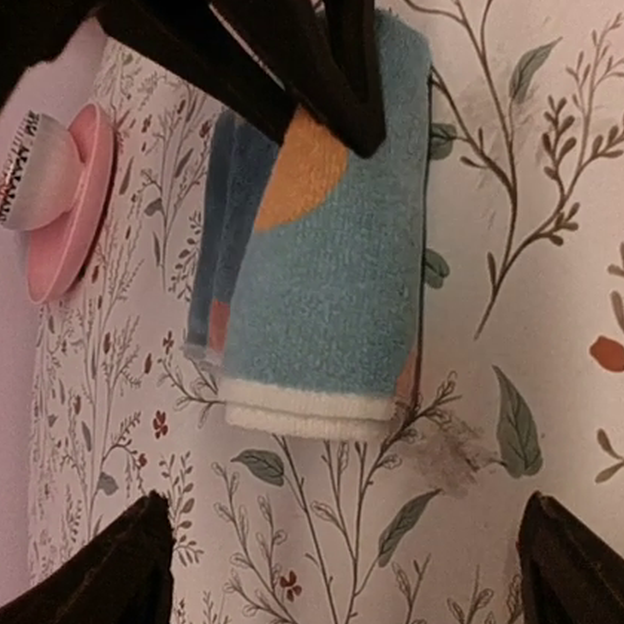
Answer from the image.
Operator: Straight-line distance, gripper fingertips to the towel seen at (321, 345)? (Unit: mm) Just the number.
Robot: 44
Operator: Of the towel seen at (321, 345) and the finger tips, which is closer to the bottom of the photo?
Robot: the finger tips
